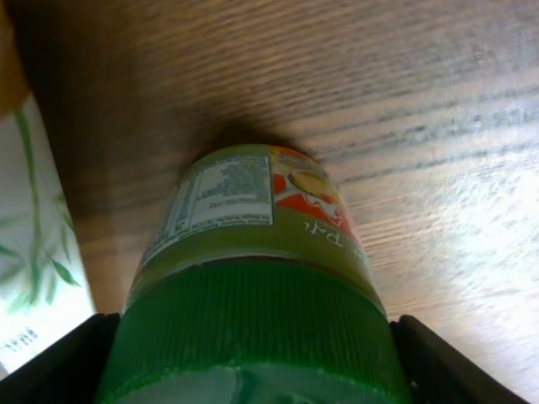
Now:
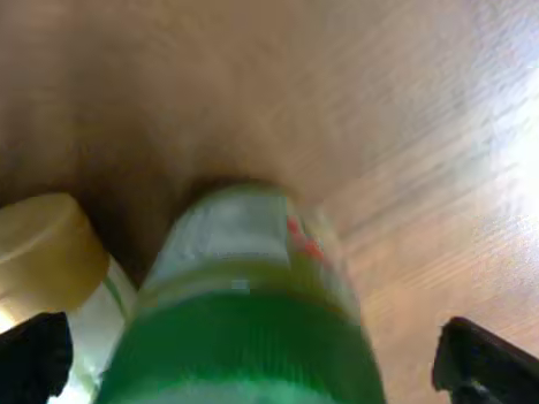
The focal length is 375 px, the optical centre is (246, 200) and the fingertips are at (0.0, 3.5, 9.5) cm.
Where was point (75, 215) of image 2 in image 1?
[0, 11]
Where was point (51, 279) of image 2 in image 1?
out of view
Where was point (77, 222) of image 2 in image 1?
out of view
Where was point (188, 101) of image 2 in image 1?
out of view
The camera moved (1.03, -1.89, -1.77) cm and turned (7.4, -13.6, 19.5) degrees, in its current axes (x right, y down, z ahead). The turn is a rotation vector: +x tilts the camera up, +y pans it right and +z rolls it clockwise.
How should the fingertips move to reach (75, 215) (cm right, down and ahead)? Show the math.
Same point in image 1: (0, 11)
Lens distortion: small
With the camera's turn undone = (0, 11) rotated by (-7.4, 13.6, -19.5) degrees = (85, 149)
Disparity in y = 149 - 215 = -66 px
Pixels from centre = 149 - 200 = -51 px
Depth = (focal length * move down - pixels from centre * move ahead) / disparity = (375 * (-1.89) - (-51) * (-1.77)) / (-66) = (-708.75 - 90.27) / (-66) = -799.02 / (-66) = 12.1 cm
Right of the camera = (x - centre x) * depth / focal length = (75 - 246) * 12.1 / 375 = -5.5 cm
Down from the camera = (y - centre y) * depth / focal length = (215 - 200) * 12.1 / 375 = 0.5 cm
Offset = (right, down, depth) - fingertips = (-5.5, 0.5, 12.1) - (0.0, 3.5, 9.5) = (-5.5, -3.0, 2.6) cm
Between the fingers? no
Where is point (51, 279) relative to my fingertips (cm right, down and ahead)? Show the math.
Same point in image 1: out of view, so can't triangulate
Depth by eye ~ 10.9 cm
Right of the camera = (x - centre x) * depth / focal length = (51 - 246) * 10.9 / 375 = -5.7 cm
Down from the camera = (y - centre y) * depth / focal length = (279 - 200) * 10.9 / 375 = 2.3 cm
Offset = (right, down, depth) - fingertips = (-5.7, 2.3, 10.9) - (0.0, 3.5, 9.5) = (-5.7, -1.2, 1.4) cm
Between the fingers? no
